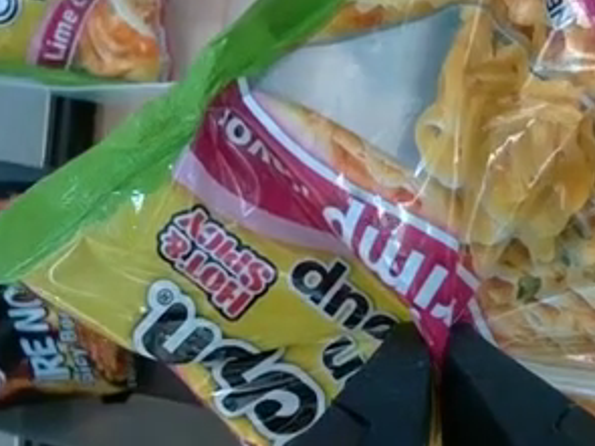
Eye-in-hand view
depth of the spot at pixel column 428, row 329
[inches]
It's roughly 3.9 inches from the lens.
Using depth, how far is the spot at pixel column 428, row 329 from the spot at pixel column 126, row 138 (inches)?
~2.5 inches
The spot at pixel column 93, row 69 is less than 8 inches from camera, true?
No.
Which is further into the scene, the spot at pixel column 69, row 126 or the spot at pixel column 434, row 81?
The spot at pixel column 69, row 126, by depth.
Say the depth of the spot at pixel column 495, row 327. [inches]
Its depth is about 4.5 inches.
Depth to the spot at pixel column 126, row 138, please. [inches]
4.7 inches.
I want to know how far the spot at pixel column 579, row 43 is from the camera. [inches]
The spot at pixel column 579, row 43 sits about 4.5 inches away.
